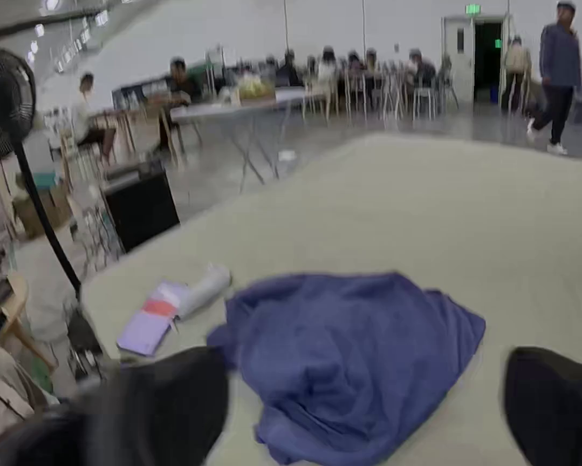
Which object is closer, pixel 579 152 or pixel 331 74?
pixel 579 152

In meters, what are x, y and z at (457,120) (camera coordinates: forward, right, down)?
(4.099, 2.559, -1.773)

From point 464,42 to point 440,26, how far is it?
65.2 cm

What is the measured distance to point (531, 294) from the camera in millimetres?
403

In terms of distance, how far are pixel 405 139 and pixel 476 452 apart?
1.329 m

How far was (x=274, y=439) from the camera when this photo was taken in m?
0.279

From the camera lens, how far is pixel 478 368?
32.6 centimetres

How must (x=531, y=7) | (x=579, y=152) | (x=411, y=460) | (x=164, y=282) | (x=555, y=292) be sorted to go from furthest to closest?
1. (x=531, y=7)
2. (x=579, y=152)
3. (x=164, y=282)
4. (x=555, y=292)
5. (x=411, y=460)

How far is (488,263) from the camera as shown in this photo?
0.496m

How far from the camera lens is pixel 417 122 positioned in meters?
4.073

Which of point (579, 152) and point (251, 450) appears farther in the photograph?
point (579, 152)

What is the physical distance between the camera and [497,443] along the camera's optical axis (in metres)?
0.235

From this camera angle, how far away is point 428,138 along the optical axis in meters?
1.302

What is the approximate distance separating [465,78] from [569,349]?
23.649 ft

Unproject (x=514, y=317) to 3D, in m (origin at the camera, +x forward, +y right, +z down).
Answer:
(0.375, 0.335, 0.141)

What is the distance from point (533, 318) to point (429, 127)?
13.529 feet

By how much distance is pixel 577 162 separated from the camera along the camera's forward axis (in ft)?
2.826
